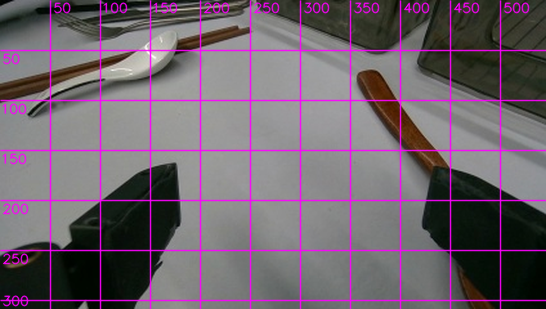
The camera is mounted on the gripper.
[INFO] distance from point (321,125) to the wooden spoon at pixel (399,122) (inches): 1.8
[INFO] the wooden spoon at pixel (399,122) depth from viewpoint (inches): 6.3
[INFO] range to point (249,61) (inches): 9.0
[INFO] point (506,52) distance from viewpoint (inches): 5.8
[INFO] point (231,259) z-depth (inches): 5.1
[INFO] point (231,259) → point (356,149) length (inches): 3.5
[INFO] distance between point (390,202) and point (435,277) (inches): 1.4
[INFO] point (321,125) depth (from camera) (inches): 6.9
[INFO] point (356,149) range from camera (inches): 6.3
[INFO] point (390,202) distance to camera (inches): 5.4
